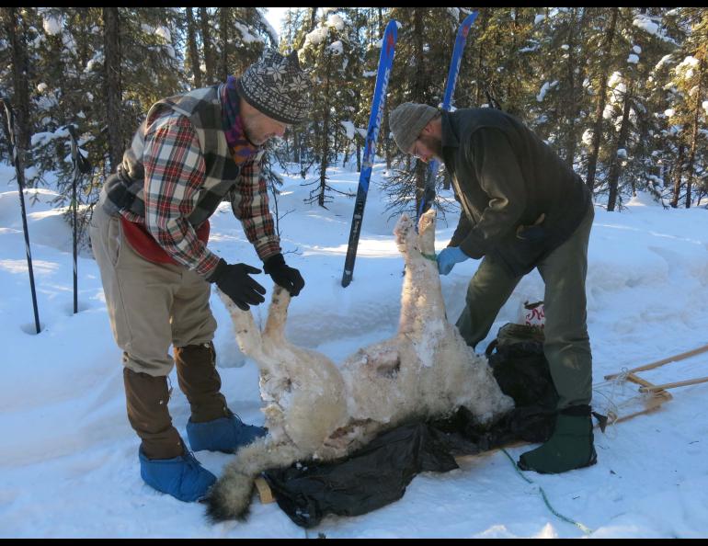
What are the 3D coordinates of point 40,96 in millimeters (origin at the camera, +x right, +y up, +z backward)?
(-9399, 5286, -13320)

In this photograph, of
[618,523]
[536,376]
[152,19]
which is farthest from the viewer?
[152,19]

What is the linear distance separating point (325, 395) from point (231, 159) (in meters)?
1.33

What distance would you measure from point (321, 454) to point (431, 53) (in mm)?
8031

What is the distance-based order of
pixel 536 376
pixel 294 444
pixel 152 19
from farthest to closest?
1. pixel 152 19
2. pixel 536 376
3. pixel 294 444

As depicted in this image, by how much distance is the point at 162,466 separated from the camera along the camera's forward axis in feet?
7.72

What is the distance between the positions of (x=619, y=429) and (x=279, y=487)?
236cm

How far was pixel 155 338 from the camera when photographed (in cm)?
228

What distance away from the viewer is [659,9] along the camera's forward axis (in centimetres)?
1556

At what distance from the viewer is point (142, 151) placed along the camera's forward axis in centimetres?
211

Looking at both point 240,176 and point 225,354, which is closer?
point 240,176

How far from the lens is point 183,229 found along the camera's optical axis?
204cm

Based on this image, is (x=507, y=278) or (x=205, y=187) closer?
(x=205, y=187)

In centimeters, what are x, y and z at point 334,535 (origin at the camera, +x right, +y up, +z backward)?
(-10, -132, -223)

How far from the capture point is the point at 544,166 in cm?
274

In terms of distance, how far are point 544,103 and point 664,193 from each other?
51.4 feet

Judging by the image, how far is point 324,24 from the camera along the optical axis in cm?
1145

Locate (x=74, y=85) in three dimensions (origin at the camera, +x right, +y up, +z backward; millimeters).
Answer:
(-5019, 3382, -7980)

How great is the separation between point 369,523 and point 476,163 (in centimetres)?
202

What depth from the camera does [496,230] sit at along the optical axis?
8.54 ft

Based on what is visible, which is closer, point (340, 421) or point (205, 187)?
point (205, 187)

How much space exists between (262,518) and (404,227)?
6.03ft

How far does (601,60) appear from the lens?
42.8 feet
